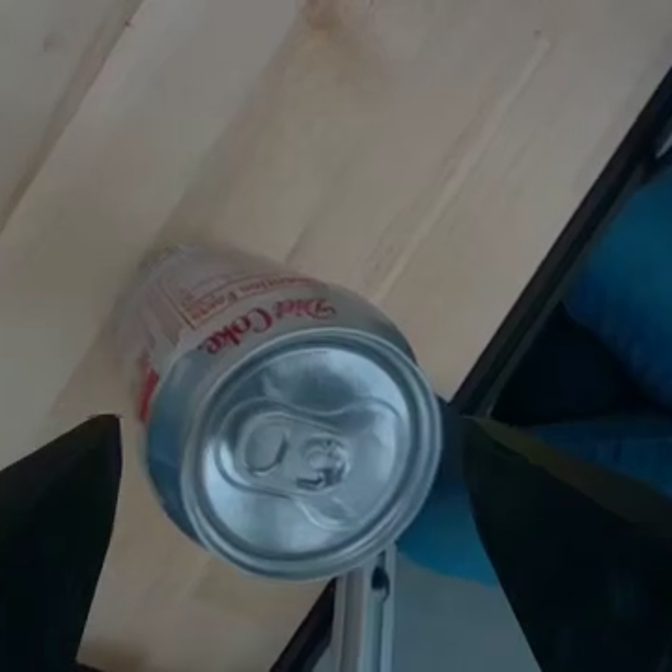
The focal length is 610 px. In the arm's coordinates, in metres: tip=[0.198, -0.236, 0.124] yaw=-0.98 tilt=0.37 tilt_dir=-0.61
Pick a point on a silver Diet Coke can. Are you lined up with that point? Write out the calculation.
Silver Diet Coke can: pixel (288, 409)
Going straight down, the gripper lands at: (285, 431)
Offset right in the picture ≈ 0.001 m
Offset up in the picture ≈ 0.004 m
Picture right, in the arm's axes = (cos(yaw), sin(yaw)) = (cos(-0.98), sin(-0.98)) = (0.557, -0.830)
Picture up, in the arm's axes = (-sin(yaw), cos(yaw)) = (0.830, 0.557)
Move = offset right × picture right + offset up × picture up = 0.001 × (0.557, -0.830) + 0.004 × (0.830, 0.557) = (0.004, 0.001) m
Goal = tip + move = (0.198, -0.236) + (0.004, 0.001) = (0.202, -0.235) m
Distance to move = √(0.004² + 0.001²) = 0.004 m
Lined up (within 0.02 m)? 0.004 < 0.02, so yes
